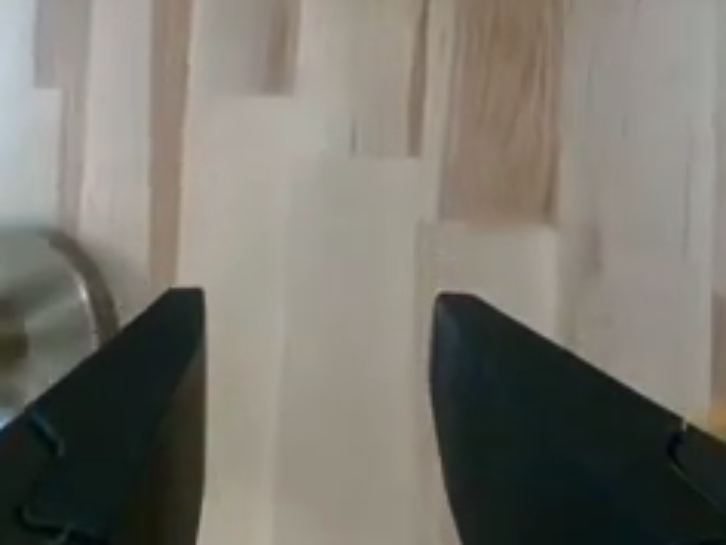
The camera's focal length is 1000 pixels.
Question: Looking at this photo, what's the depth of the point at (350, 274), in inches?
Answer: 13.4 inches.

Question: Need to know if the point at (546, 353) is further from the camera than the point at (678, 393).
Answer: Nope.

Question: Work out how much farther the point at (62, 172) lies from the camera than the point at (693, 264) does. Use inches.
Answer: 2.7 inches.

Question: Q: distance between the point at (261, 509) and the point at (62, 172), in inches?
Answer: 5.8 inches.

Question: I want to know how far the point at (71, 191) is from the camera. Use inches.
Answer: 14.8 inches.

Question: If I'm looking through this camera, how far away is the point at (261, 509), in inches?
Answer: 13.7 inches.

